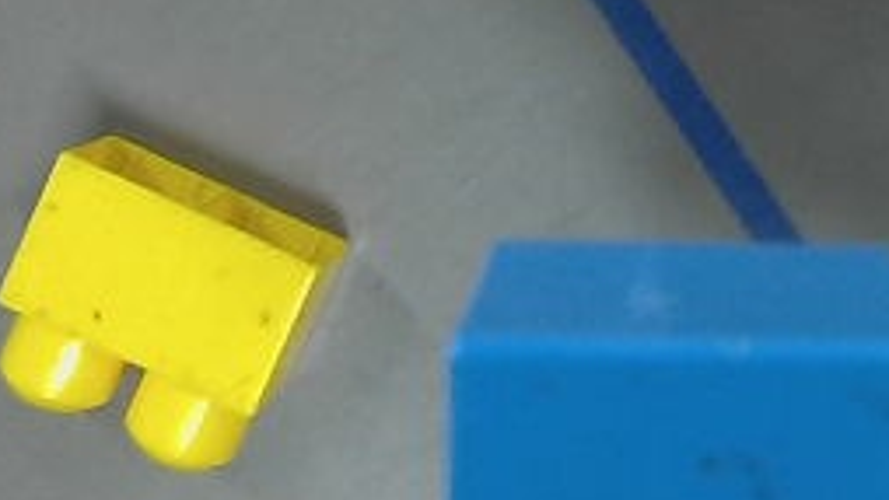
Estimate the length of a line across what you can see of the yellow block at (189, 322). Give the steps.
Physical span ≈ 6.2 cm
Opposite edges: (22, 246), (283, 365)
Span in the image = √((283 - 22)² + (365 - 246)²) = 287 px
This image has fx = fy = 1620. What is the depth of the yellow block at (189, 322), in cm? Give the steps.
Depth = focal length · physical span / span in the image = 1620 · 6.2 / 287 = 35.0 cm
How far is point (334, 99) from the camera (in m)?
0.383
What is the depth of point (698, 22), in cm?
38.3
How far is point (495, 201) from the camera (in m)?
0.384
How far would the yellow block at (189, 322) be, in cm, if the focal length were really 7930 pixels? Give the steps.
Depth = focal length · physical span / span in the image = 7930 · 6.2 / 287 = 171.3 cm
